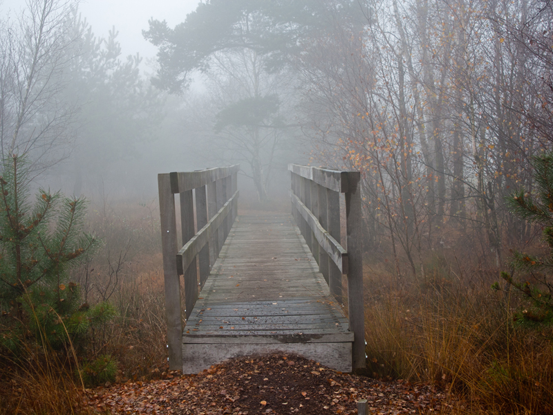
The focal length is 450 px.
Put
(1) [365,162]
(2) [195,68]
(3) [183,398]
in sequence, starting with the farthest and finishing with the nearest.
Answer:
(2) [195,68], (1) [365,162], (3) [183,398]

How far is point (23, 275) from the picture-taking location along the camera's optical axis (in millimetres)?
3474

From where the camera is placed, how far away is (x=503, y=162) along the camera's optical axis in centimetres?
729

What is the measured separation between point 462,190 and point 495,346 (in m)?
6.28

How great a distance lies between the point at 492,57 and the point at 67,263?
21.8ft

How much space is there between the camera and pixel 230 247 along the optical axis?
23.9 ft

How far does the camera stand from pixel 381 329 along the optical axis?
3.80m

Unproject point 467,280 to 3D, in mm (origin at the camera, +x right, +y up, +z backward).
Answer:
(2273, -867, -5357)

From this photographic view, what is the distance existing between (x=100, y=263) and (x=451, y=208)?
25.4 ft

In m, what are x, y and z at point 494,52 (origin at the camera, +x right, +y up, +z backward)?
(3.70, 2.62, -7.66)

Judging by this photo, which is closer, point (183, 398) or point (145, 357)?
point (183, 398)

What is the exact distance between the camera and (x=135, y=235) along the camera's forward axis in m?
10.2

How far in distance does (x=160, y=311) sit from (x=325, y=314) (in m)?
2.13

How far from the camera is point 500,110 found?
265 inches

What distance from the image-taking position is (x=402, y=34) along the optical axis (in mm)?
9769

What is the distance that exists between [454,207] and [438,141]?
1.76 meters

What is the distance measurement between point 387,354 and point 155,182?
31.7m

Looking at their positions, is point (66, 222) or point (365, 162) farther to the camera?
point (365, 162)

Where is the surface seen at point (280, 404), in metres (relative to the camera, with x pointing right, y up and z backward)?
(0.02, -1.23, -2.79)

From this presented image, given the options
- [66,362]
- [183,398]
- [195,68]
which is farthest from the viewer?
[195,68]

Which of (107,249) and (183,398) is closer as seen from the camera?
(183,398)

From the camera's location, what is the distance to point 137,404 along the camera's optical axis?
9.59ft

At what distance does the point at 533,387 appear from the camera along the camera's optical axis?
2648 millimetres
